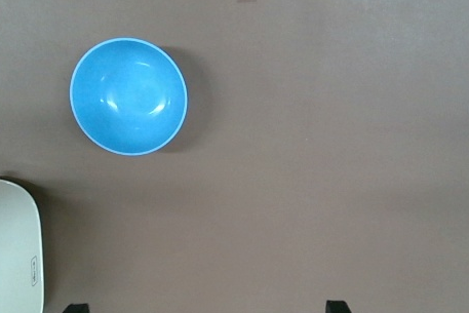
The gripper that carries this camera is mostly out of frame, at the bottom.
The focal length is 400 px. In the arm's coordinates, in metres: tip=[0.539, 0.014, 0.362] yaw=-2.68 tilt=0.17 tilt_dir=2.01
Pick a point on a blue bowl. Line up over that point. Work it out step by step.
Blue bowl: at (127, 88)
Going straight down, the gripper lands at: (227, 133)
Offset right in the picture ~ -0.122 m
Offset up in the picture ~ 0.063 m
Picture right, in the arm's axes = (cos(yaw), sin(yaw)) = (cos(-2.68), sin(-2.68)) = (-0.895, -0.445)
Picture up, in the arm's axes = (-sin(yaw), cos(yaw)) = (0.445, -0.895)
Move = offset right * picture right + offset up * picture up = -0.122 * (-0.895, -0.445) + 0.063 * (0.445, -0.895) = (0.137, -0.002) m
New position = tip + move = (0.539, 0.014) + (0.137, -0.002) = (0.676, 0.012) m
Length of the move = sqrt(0.137**2 + (-0.002)**2) = 0.137 m
Lined up before the move (within 0.02 m)? 0.137 >= 0.02, so no
